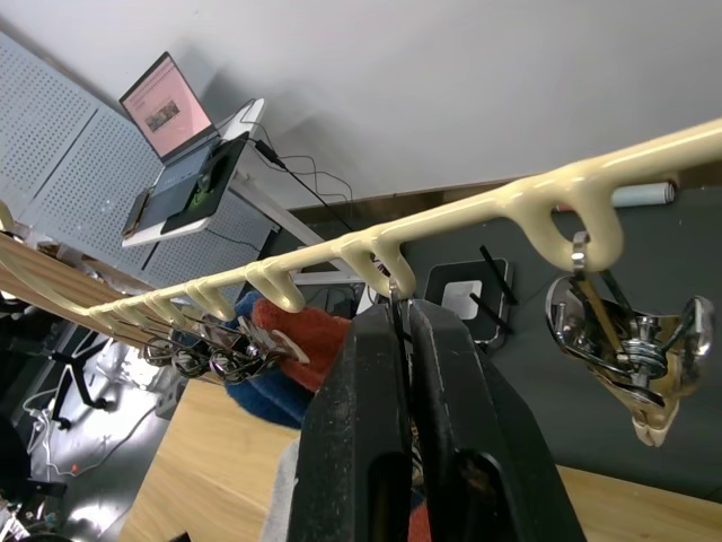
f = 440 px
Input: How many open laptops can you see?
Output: There is one open laptop.
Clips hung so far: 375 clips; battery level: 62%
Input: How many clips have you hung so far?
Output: I have hung 375 clips so far.
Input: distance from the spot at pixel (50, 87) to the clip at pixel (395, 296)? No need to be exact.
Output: Estimated: 174 cm.
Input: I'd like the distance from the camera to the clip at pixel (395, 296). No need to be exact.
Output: The camera is 10 cm from the clip at pixel (395, 296).
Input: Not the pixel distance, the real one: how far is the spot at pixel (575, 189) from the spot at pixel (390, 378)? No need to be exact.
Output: Straight line: 4 cm.
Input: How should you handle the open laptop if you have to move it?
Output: Gently, supporting its base
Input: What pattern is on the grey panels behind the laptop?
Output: Rows of small holes
